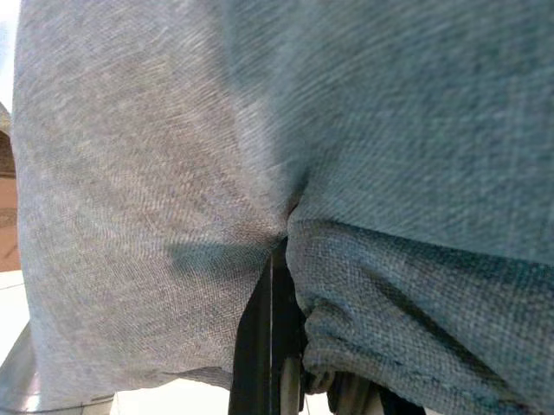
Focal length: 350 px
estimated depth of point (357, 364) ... 6.4 cm
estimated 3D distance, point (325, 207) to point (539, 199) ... 3.3 cm
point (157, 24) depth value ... 7.2 cm
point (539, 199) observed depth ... 5.1 cm
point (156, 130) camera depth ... 8.2 cm
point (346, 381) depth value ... 6.8 cm
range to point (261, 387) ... 6.3 cm
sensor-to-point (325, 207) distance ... 6.8 cm
